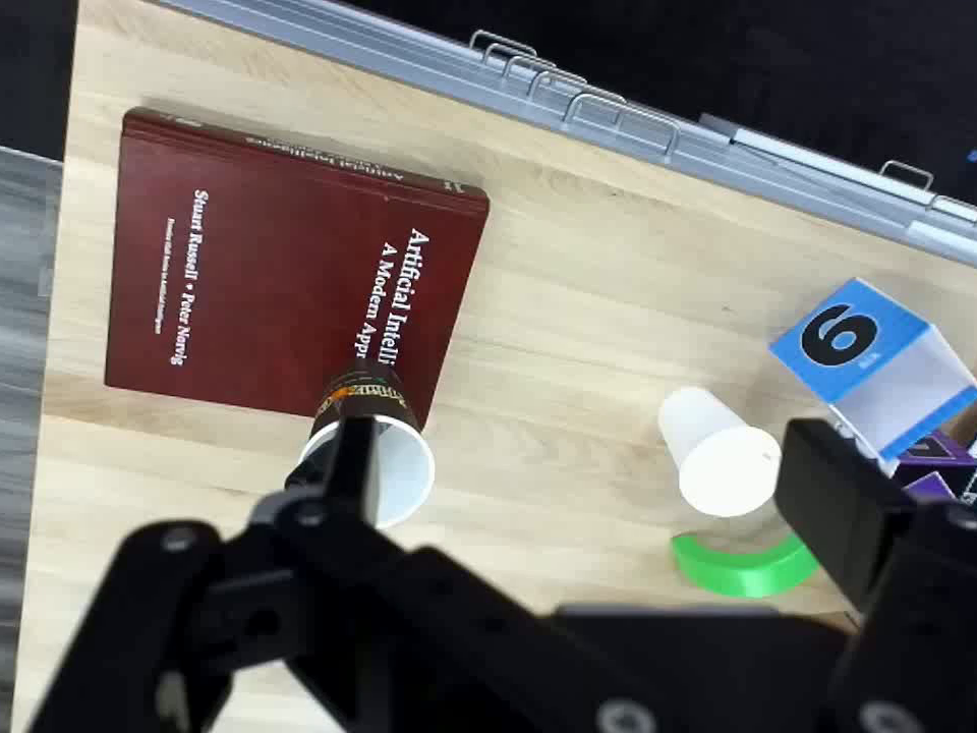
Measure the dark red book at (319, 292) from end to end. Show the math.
True size: about 23.9 cm
Edges: (115, 244), (454, 324)
Apparent size = sqrt((454 - 115)^2 + (324 - 244)^2) = 348 px
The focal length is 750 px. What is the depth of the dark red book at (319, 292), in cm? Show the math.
Depth = focal length * true size / apparent size = 750 * 23.9 / 348 = 51.5 cm
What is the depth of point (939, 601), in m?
0.090
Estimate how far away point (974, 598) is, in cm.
9.0
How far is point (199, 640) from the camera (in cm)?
10.4
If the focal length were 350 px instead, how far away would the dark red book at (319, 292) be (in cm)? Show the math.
Depth = focal length * true size / apparent size = 350 * 23.9 / 348 = 24.0 cm
